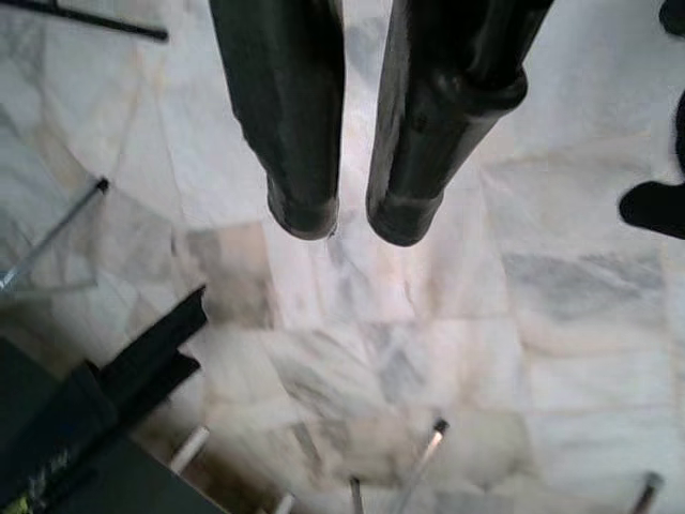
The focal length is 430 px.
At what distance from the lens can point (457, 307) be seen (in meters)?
0.853

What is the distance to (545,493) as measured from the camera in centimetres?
101.7

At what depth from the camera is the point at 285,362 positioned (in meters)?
1.133

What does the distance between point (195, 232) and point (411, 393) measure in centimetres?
64.2

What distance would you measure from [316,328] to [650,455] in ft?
2.448

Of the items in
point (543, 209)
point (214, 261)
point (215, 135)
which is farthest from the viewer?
point (214, 261)

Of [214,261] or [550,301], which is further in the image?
[214,261]

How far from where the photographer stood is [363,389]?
1.075 metres

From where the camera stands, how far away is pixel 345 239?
865 millimetres

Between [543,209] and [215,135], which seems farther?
[215,135]

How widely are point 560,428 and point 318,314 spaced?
58.2 centimetres

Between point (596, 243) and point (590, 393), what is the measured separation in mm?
338

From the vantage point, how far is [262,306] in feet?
3.448

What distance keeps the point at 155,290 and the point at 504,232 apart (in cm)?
92.7

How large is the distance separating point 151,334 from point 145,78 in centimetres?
53.2

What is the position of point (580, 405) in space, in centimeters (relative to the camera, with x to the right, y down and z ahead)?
(48.5, 28.5, 86.4)

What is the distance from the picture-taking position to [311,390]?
1.156m

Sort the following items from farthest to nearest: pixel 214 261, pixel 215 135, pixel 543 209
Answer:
pixel 214 261
pixel 215 135
pixel 543 209

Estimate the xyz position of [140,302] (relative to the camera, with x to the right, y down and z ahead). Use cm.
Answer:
(-59.2, 10.7, 123.9)

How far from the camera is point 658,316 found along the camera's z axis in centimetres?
72.1

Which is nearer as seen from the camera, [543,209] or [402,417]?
[543,209]

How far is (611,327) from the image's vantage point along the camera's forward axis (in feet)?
2.501

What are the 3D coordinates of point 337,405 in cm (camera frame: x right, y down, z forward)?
(-1.6, 37.6, 114.8)
